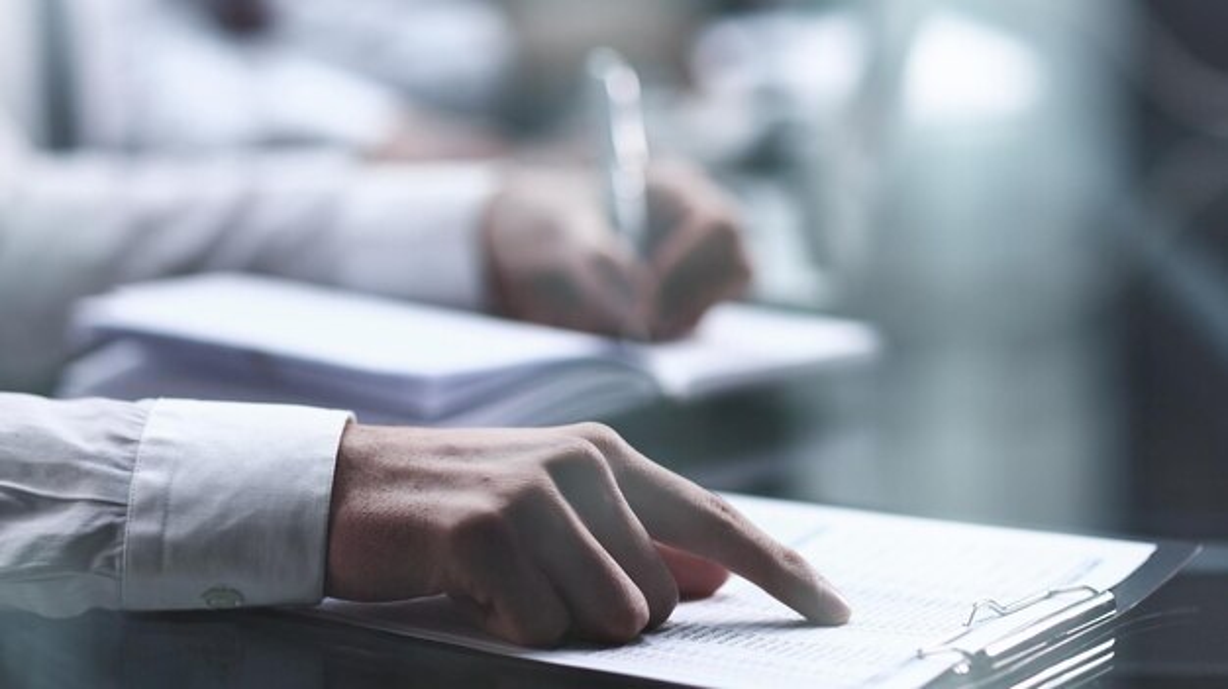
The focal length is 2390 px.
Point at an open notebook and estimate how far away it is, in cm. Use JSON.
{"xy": [420, 352], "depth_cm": 101.1}
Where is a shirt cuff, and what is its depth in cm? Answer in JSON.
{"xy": [230, 505], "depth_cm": 79.8}
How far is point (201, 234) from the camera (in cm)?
144.0
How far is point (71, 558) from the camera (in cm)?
79.6
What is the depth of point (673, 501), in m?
0.786
